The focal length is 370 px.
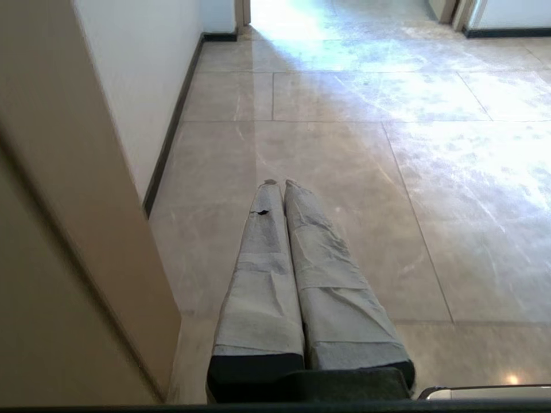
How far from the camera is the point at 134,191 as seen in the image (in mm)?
535

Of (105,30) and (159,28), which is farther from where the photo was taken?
(159,28)

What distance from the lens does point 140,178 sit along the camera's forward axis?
102.5cm

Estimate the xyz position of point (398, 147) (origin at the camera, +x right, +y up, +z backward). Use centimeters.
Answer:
(41.7, 20.1, -131.8)

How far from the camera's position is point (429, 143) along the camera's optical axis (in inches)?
52.64

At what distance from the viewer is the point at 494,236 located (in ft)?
3.404

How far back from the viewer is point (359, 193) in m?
1.148

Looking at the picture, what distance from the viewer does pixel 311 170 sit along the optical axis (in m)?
1.225

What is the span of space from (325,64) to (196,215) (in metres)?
1.095

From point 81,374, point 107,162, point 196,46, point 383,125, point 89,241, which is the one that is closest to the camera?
point 81,374

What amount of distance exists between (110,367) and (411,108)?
1.433 meters

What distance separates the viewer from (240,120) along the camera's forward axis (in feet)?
4.694

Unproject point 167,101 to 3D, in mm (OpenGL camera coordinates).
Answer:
(-381, 368, -1300)

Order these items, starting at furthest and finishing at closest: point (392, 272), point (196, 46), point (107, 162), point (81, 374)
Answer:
1. point (196, 46)
2. point (392, 272)
3. point (107, 162)
4. point (81, 374)

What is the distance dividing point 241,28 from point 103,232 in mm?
1950

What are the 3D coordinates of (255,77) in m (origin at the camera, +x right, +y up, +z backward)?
(-0.091, 0.580, -1.689)

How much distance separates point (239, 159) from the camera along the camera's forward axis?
126.1 cm

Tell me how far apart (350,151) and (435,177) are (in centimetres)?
27.8

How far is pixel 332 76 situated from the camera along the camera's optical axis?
1.699 meters

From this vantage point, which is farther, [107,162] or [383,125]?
[383,125]

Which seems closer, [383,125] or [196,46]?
[383,125]

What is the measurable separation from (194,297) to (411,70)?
1436 millimetres

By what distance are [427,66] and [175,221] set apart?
1387mm
